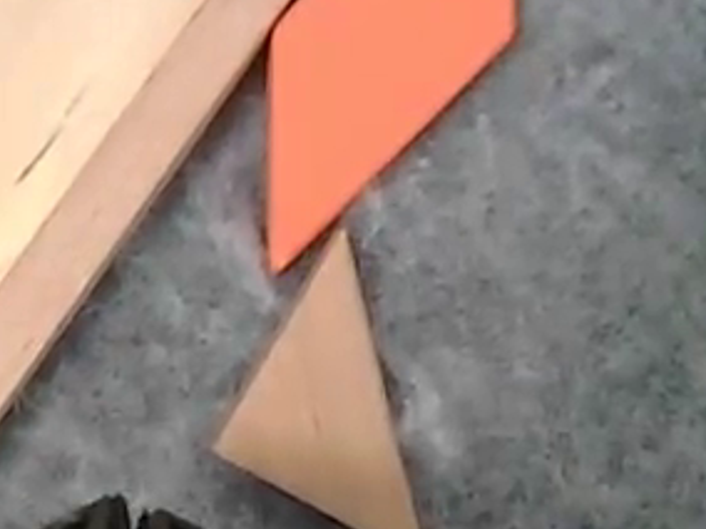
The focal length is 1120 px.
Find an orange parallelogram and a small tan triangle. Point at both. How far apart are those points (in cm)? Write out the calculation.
Orange parallelogram: pixel (391, 26), depth ≈ 15.6 cm
Small tan triangle: pixel (331, 411), depth ≈ 15.2 cm
Offset across the image ≈ 5.4 cm
Depth offset = 15.6 − 15.2 = 0.4 cm
Distance = √(offset across the image² + depth offset²) = √(5.4² + 0.4²) = 5.4 cm
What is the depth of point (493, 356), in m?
0.164
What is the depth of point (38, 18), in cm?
15.8
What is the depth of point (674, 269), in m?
0.168
